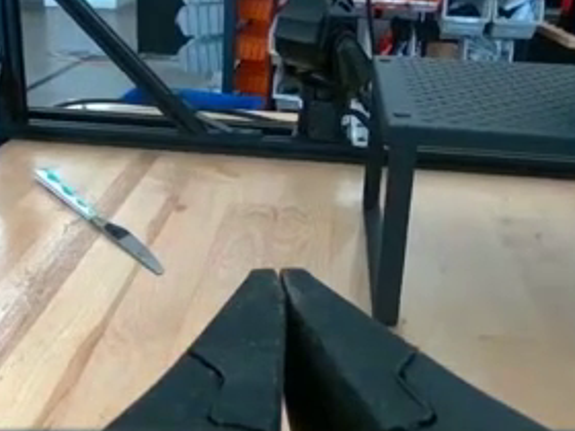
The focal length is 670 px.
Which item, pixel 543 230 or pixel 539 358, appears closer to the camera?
pixel 539 358

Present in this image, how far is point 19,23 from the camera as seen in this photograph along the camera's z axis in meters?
0.70

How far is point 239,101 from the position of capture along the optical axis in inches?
99.62

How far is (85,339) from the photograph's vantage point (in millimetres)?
408

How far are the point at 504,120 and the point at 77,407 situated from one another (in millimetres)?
299

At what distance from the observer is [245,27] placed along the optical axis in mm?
2611

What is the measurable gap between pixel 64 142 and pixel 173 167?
0.15 metres

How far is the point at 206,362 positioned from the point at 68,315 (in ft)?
1.26

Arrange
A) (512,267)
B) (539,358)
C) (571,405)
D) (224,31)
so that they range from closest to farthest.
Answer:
(571,405) < (539,358) < (512,267) < (224,31)

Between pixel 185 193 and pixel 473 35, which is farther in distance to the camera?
pixel 473 35

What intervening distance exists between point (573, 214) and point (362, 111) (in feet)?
0.76

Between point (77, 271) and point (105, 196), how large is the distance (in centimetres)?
14.4

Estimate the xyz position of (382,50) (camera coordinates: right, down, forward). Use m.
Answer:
(0.320, -0.570, 2.310)

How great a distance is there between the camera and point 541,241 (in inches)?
22.97

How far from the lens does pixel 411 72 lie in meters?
0.53

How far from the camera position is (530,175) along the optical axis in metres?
0.73

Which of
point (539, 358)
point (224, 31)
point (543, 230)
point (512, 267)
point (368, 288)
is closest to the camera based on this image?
point (539, 358)

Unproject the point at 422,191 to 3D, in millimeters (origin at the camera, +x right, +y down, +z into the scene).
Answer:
(128, -24, 669)

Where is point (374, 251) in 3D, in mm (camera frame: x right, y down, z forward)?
(65, 27, 525)

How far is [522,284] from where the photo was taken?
0.52m

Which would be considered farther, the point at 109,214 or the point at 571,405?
the point at 109,214

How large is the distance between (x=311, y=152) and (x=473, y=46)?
1624 millimetres

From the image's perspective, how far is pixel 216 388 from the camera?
0.217 feet
